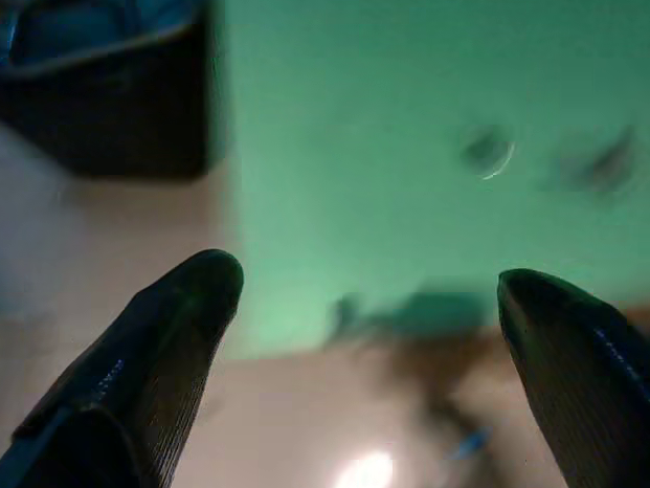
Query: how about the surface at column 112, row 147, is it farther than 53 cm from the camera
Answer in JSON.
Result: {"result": true}
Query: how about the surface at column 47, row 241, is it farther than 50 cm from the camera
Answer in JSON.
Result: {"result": true}
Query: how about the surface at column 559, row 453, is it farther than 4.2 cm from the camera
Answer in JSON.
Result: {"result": true}
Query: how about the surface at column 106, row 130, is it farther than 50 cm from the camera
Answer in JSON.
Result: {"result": true}
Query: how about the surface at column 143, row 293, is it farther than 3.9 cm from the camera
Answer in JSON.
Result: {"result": true}
